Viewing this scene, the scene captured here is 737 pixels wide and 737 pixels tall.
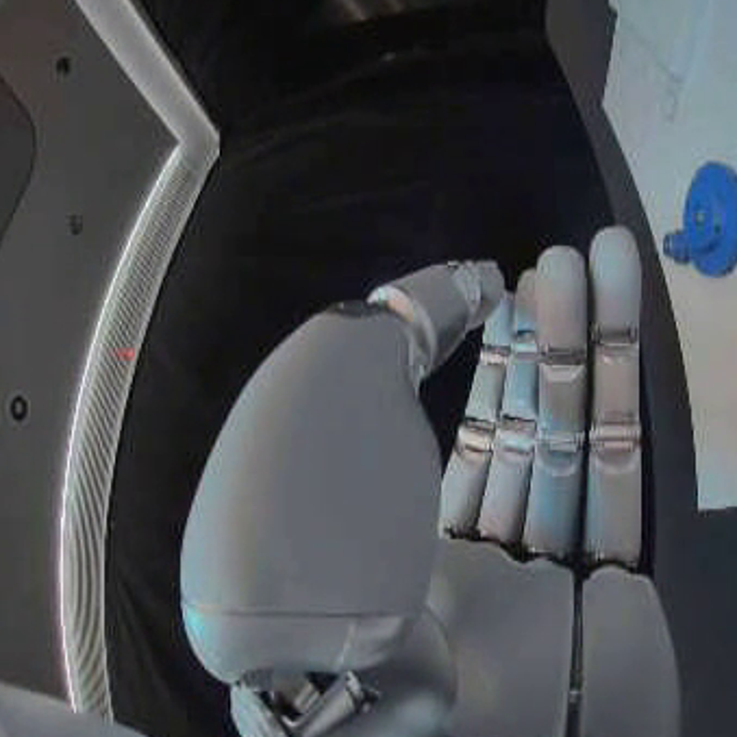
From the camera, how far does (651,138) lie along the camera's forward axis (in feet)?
0.506

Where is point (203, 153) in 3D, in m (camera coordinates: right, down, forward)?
(-1.023, -1.006, 1.475)

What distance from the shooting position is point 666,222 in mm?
154

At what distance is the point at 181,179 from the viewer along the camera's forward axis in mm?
1399

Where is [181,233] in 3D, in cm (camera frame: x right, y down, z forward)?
(-105.6, -58.3, 143.3)

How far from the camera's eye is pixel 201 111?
1403mm

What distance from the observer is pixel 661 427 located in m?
0.187

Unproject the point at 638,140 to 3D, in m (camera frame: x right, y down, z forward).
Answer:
(0.259, -0.187, 0.179)

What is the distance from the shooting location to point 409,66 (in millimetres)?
986

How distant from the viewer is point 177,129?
1317mm

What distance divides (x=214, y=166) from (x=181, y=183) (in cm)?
22.7

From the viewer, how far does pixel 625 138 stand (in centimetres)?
20.7

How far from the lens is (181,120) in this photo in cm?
132.3
